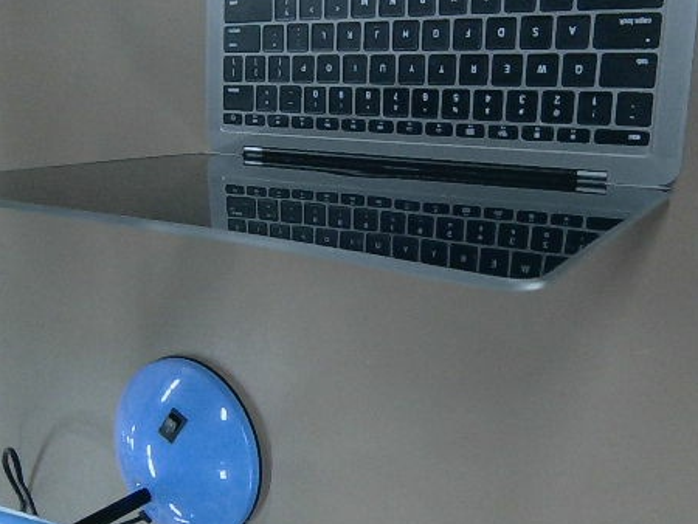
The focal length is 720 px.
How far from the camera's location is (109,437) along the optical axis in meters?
0.61

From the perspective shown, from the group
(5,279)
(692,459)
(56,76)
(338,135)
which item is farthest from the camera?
(5,279)

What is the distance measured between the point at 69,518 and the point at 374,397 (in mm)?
360

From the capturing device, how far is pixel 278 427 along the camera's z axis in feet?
1.66

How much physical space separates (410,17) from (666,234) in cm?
18.1

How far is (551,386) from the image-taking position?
1.282 feet

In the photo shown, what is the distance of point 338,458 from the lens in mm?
480

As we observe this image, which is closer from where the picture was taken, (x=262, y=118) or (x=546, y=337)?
(x=546, y=337)

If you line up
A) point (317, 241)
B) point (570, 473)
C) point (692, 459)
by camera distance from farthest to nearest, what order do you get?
1. point (570, 473)
2. point (692, 459)
3. point (317, 241)

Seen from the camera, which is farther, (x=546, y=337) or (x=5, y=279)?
(x=5, y=279)

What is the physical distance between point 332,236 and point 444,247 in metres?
0.03

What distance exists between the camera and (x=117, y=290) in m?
0.58

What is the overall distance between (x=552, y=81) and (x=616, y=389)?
0.16 metres

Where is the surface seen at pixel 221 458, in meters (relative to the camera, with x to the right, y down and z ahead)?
(-0.090, 0.138, 0.516)

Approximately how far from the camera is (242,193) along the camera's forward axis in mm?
308

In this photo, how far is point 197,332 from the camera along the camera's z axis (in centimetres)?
53.6

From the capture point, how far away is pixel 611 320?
1.204 feet

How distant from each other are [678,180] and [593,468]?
0.16m

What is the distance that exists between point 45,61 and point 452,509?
0.46 metres

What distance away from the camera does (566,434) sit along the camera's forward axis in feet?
1.28

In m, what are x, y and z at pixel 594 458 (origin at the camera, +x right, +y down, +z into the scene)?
(0.133, 0.106, 0.383)

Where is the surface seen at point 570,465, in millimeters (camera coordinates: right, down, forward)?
(122, 113, 392)

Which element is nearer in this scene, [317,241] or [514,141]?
[317,241]
